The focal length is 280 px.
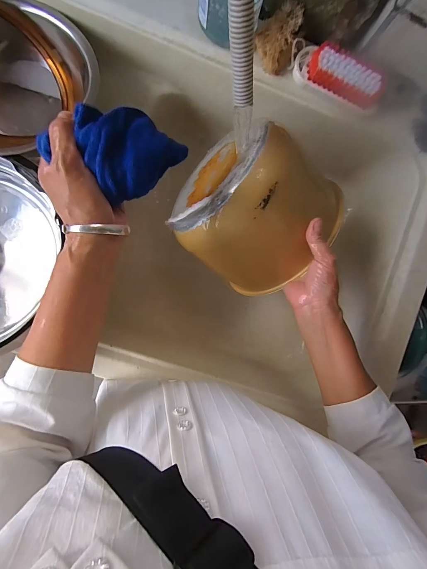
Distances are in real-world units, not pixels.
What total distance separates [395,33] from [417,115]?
0.122m

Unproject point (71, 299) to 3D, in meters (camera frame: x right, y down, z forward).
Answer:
(-0.124, 0.013, 0.241)

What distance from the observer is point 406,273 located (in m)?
0.445

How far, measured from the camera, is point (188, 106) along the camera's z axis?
0.504 meters

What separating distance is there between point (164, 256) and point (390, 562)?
0.560 m

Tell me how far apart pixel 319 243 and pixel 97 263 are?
0.255 m

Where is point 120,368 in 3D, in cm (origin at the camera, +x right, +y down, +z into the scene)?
(-13.6, 12.4, 40.4)

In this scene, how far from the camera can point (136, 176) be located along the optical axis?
234mm

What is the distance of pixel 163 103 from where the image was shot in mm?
496

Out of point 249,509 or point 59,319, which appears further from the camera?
point 59,319

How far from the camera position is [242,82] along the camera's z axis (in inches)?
10.23

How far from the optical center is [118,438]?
241 mm

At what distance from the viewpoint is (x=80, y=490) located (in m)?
0.177

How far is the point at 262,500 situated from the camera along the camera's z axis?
0.182 meters

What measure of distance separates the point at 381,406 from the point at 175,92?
573 millimetres

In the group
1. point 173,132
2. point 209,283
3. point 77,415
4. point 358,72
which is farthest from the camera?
point 209,283

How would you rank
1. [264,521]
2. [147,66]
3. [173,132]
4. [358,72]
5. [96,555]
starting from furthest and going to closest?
1. [173,132]
2. [147,66]
3. [358,72]
4. [264,521]
5. [96,555]

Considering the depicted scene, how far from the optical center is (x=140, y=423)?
25.1 centimetres

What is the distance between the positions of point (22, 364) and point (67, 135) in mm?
199

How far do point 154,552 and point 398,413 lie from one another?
12.35 inches

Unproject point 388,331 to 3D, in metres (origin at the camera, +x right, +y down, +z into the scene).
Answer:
(0.281, 0.076, 0.443)

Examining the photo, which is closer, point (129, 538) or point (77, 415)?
point (129, 538)

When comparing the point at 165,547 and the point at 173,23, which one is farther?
the point at 173,23
